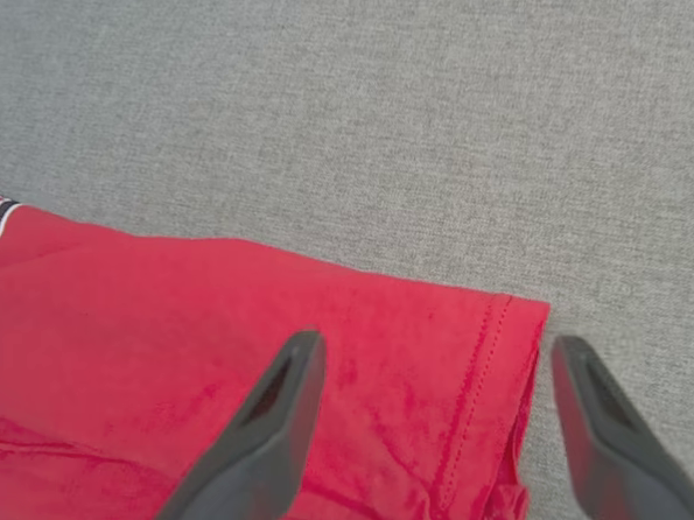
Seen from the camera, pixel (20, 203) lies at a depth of 0.254 m.
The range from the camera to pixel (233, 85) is 0.258 m.
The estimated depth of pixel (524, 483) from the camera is 0.169 m.
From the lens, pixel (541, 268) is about 0.188 m away.
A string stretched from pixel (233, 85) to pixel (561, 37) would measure 0.137 m.
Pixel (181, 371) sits 0.202 m from the camera.
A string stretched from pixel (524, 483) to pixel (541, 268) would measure 0.070 m.
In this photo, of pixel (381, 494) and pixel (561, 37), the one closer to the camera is pixel (381, 494).
